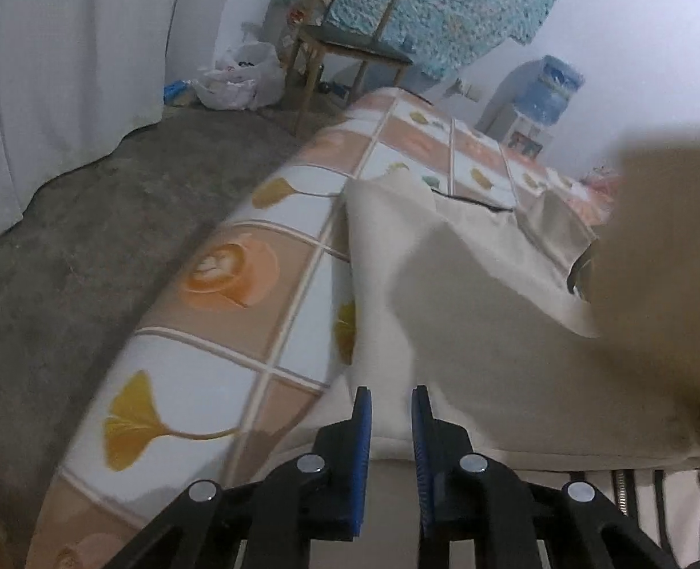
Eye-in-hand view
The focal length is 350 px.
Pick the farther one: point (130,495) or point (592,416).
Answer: point (592,416)
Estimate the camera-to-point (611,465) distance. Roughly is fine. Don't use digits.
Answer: seventeen centimetres
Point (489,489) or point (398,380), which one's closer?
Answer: point (489,489)
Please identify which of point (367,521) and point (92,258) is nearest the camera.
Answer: point (367,521)
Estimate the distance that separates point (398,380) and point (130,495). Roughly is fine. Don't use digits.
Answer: fourteen centimetres
